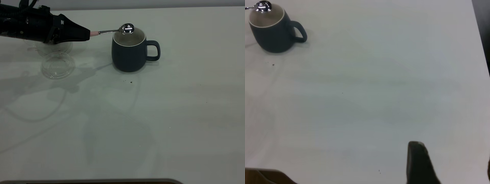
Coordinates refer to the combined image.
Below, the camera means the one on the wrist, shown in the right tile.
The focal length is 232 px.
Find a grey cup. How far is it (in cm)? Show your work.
Location: (271, 32)
Edge pixels: (254, 37), (290, 20)
Size in pixels = sqrt((290 - 254)^2 + (37 - 20)^2) = 40 px
Real size ≈ 9.4 cm
Distance from the camera = focal length * real size / size in pixels = 232 * 9.4 / 40 = 54.5 cm
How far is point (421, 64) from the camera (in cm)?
56.8
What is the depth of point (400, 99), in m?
0.525
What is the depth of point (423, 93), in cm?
53.2
